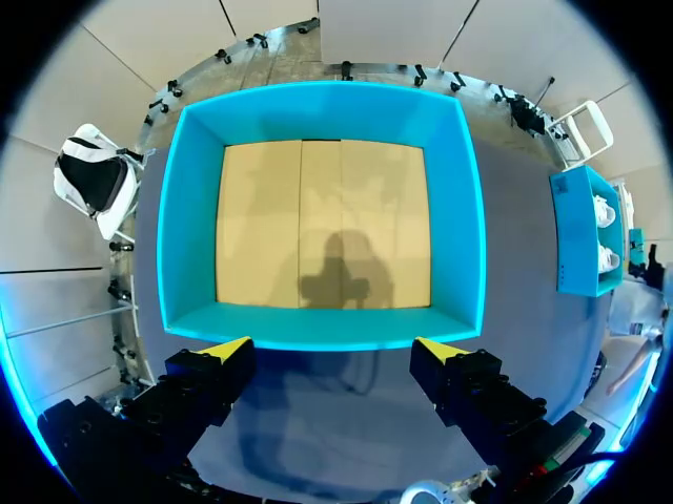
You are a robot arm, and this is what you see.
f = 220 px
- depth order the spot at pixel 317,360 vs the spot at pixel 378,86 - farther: The spot at pixel 317,360
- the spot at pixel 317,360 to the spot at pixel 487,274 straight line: 34.4 centimeters
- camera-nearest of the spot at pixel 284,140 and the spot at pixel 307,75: The spot at pixel 284,140
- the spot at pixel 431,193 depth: 32.6 centimeters
